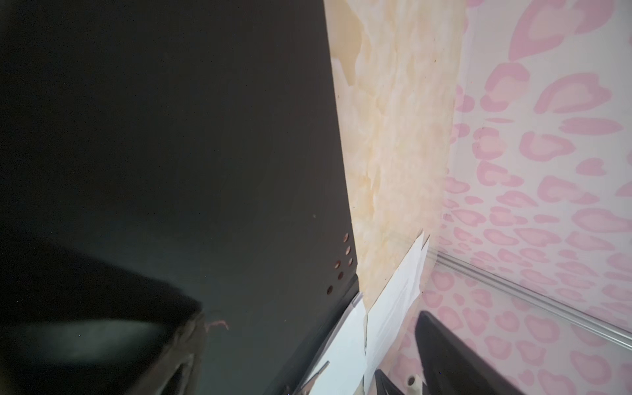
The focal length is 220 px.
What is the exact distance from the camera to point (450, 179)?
431 millimetres

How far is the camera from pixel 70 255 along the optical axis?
5.4cm

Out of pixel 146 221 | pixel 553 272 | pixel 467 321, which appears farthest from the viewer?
pixel 467 321

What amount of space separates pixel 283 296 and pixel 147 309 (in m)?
0.070

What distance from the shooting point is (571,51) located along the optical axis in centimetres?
26.5

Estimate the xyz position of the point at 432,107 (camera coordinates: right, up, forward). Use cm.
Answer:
(12.7, 8.7, 22.8)

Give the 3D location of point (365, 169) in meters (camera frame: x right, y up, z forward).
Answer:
(0.040, 0.019, 0.160)

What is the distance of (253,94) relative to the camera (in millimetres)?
78

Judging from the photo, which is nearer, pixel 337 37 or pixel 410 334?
pixel 337 37

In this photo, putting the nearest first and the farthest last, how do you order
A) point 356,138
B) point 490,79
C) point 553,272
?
point 356,138 < point 490,79 < point 553,272

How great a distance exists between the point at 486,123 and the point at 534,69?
99 mm

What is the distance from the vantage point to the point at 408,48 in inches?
6.13

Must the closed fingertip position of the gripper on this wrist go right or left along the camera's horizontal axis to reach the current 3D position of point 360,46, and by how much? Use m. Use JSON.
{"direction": "right", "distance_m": 0.028}

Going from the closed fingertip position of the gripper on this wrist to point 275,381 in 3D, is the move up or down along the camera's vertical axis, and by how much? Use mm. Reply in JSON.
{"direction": "down", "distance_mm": 64}

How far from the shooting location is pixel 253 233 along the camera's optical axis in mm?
96

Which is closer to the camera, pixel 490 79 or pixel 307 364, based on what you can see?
pixel 307 364

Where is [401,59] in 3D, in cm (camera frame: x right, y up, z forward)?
(6.4, 8.9, 15.3)

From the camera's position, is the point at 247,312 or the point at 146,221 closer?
the point at 146,221

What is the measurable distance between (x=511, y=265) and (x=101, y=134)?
36.25 inches

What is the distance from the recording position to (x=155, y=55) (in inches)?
2.17

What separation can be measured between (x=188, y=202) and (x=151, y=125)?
0.023 metres

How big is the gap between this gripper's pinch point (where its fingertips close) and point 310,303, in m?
0.061

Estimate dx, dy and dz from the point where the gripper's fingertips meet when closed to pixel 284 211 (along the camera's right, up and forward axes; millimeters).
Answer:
(-11, 45, 12)

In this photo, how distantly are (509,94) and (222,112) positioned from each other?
0.438 m

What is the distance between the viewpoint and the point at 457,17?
209 millimetres

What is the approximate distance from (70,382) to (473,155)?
57.2 cm

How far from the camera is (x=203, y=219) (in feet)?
0.254
